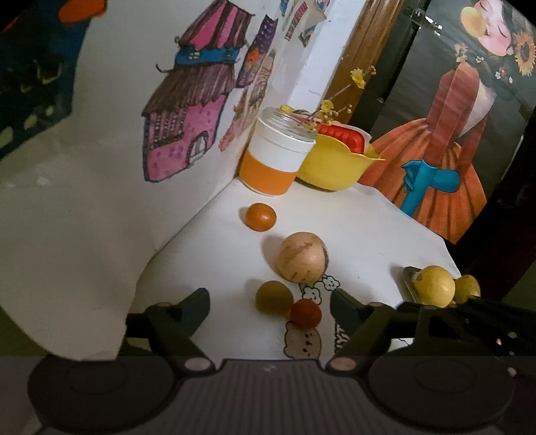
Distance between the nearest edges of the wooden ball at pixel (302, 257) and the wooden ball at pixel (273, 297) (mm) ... 26 millimeters
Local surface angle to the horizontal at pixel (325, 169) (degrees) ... 70 degrees
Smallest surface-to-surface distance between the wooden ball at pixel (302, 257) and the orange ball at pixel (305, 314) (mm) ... 27 millimeters
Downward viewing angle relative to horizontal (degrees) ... 31 degrees
